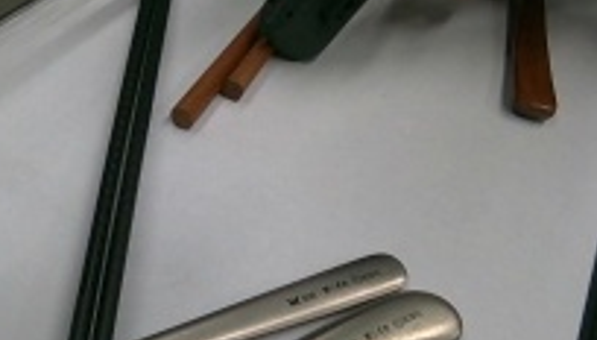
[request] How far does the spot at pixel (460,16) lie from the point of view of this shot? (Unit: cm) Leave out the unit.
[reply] 29.4
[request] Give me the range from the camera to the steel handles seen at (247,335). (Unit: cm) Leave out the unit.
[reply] 15.7
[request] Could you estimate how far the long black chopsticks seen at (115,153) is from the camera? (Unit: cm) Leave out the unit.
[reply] 18.7
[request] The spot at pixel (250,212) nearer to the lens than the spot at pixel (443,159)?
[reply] yes
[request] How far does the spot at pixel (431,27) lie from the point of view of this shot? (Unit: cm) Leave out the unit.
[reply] 28.3
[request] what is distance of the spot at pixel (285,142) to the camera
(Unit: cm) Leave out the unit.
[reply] 21.5
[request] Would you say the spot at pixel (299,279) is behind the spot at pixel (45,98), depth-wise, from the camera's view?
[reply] no
